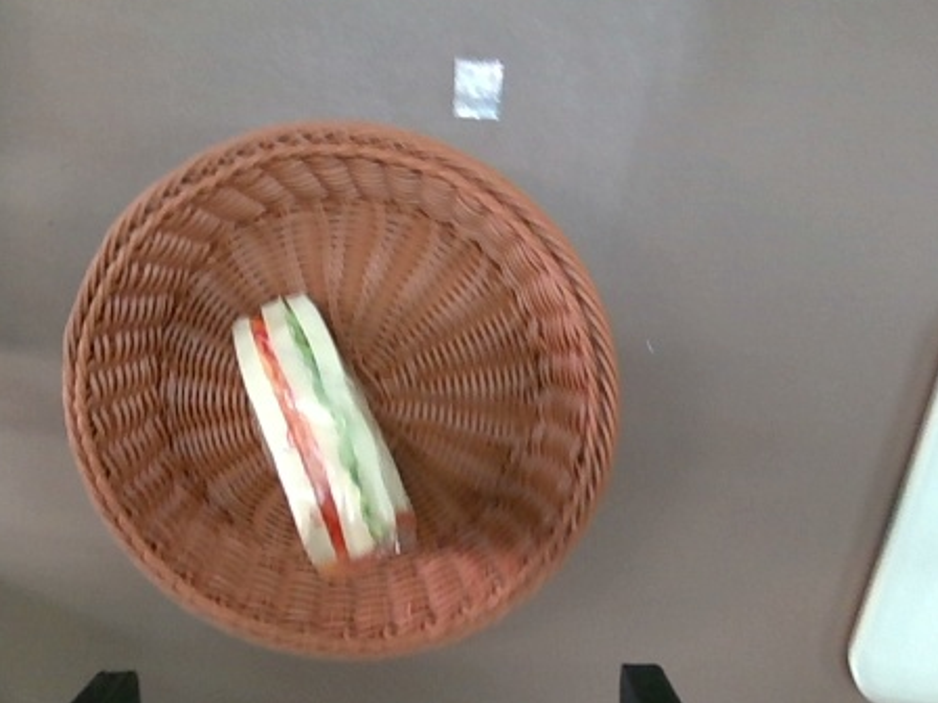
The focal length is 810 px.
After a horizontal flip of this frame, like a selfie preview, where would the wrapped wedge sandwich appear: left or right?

right

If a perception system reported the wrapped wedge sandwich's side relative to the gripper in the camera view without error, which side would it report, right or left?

left

